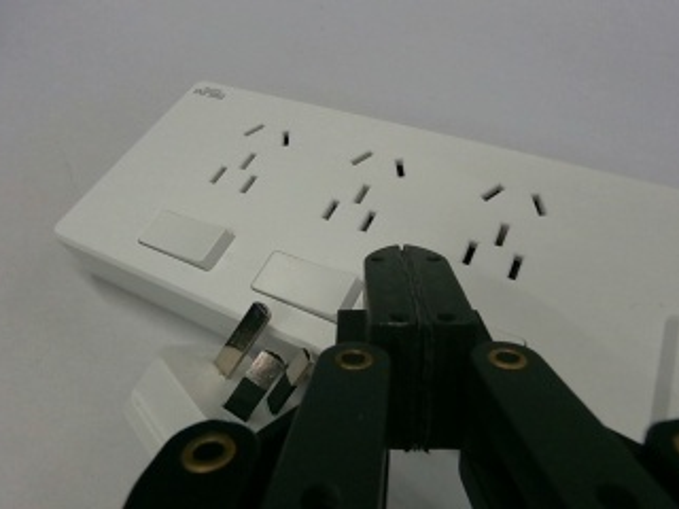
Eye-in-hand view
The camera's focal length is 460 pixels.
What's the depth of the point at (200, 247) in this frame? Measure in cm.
14 cm

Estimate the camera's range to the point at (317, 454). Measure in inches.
2 in

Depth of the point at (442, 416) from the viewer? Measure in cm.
8 cm

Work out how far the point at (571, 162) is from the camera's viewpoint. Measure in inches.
7 in

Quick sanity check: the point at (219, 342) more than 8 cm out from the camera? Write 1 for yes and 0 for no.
1

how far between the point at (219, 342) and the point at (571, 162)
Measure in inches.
6 in

